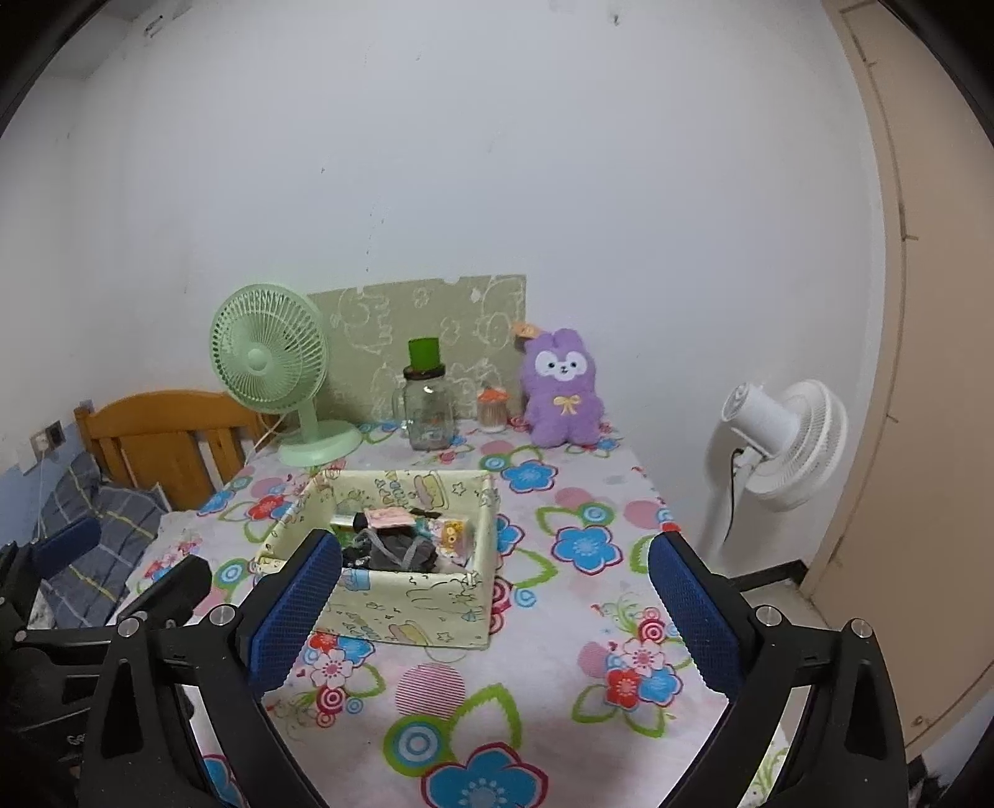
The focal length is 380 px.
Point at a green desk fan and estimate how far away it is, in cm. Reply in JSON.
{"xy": [267, 332], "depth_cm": 48.5}
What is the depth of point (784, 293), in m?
0.671
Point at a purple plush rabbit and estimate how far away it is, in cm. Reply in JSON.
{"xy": [564, 408], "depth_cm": 62.7}
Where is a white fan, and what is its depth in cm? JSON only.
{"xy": [795, 436], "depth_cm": 57.8}
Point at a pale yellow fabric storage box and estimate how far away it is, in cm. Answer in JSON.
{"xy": [440, 610], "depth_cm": 26.5}
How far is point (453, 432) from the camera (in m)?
0.672
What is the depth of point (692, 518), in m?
0.904
